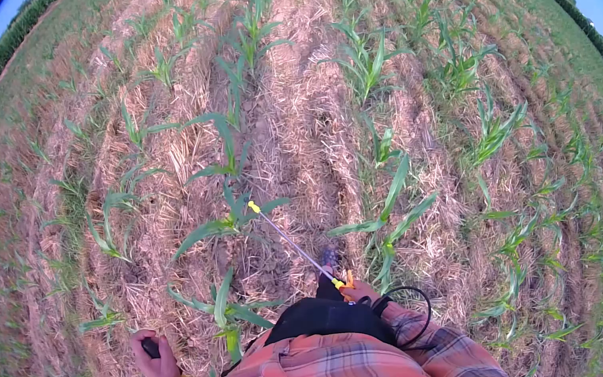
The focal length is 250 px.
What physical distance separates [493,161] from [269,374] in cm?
191.9

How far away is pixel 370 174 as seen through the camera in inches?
51.89

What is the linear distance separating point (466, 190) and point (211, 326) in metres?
1.644

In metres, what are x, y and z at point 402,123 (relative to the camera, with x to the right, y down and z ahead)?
(0.630, -0.421, 1.418)

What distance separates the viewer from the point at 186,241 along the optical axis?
91.3cm

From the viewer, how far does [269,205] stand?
52.02 inches

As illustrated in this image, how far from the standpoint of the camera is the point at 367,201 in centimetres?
127.9

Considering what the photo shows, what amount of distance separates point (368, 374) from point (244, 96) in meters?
1.683

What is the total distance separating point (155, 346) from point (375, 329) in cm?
36.1

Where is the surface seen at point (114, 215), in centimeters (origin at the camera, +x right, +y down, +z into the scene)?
(-122.6, 14.2, 124.5)

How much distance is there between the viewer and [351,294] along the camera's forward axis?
54.7 cm

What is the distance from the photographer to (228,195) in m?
1.071

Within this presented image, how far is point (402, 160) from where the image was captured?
0.988m

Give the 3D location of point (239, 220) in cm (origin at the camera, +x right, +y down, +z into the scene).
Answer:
(-27.7, 13.9, 106.5)

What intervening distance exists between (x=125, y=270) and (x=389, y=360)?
1.535 meters

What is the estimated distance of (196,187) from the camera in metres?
1.327

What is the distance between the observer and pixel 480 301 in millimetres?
1077
